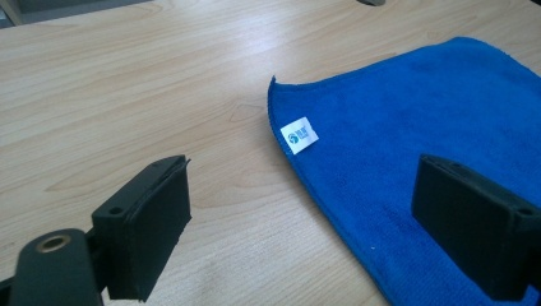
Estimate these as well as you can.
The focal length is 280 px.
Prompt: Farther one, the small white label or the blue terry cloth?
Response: The blue terry cloth.

